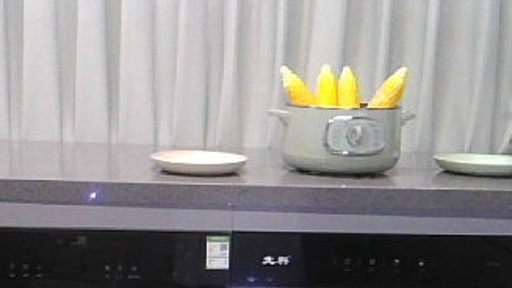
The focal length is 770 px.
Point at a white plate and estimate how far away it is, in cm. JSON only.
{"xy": [177, 162], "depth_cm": 159.7}
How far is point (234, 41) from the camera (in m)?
1.922
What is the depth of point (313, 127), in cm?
150.0
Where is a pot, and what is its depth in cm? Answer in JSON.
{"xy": [328, 140], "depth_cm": 148.9}
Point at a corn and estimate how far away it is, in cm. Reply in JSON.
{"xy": [390, 93], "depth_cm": 156.7}
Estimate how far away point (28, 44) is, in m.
1.932
